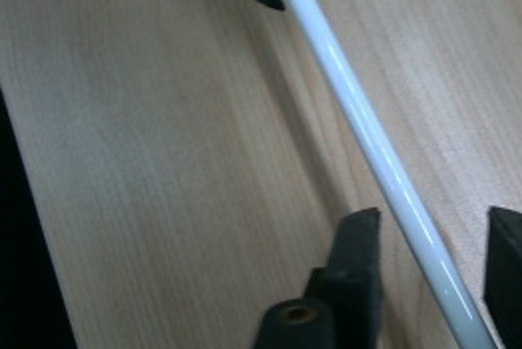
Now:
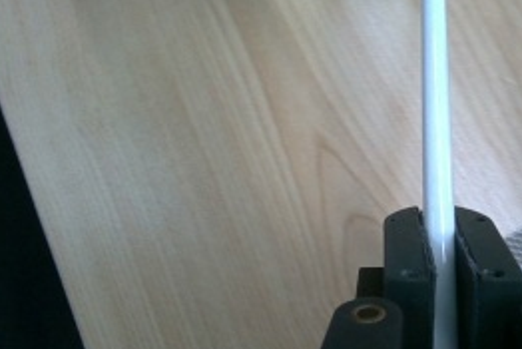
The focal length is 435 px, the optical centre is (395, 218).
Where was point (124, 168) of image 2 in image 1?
[155, 186]
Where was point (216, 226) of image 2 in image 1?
[265, 269]
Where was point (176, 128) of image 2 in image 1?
[222, 142]
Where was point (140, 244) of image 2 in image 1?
[170, 283]
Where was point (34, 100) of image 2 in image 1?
[46, 89]
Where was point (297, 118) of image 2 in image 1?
hidden
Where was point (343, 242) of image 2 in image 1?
[417, 301]
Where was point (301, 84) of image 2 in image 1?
[377, 102]
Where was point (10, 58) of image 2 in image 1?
[18, 33]
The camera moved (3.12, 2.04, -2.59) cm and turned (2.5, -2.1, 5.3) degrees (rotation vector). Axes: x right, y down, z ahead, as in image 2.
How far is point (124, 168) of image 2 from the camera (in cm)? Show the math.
Same point in image 1: (155, 186)
Lens distortion: small
Corrected for the turn = (155, 186) rotated by (-2.5, 2.1, -5.3) degrees = (175, 227)
Disparity in y = 227 - 168 = 59 px
Pixels from centre = 227 - 218 = 9 px
Depth = (focal length * move down - pixels from centre * move ahead) / disparity = (435 * 2.04 - 9 * (-2.59)) / 59 = (887.4 - (-23.31)) / 59 = 910.71 / 59 = 15.4 cm
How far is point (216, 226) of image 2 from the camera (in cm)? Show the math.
Same point in image 1: (265, 269)
Lens distortion: small
Corrected for the turn = (265, 269) rotated by (-2.5, 2.1, -5.3) degrees = (287, 299)
Disparity in y = 299 - 226 = 73 px
Pixels from centre = 299 - 218 = 81 px
Depth = (focal length * move down - pixels from centre * move ahead) / disparity = (435 * 2.04 - 81 * (-2.59)) / 73 = (887.4 - (-209.79)) / 73 = 1097.19 / 73 = 15.0 cm
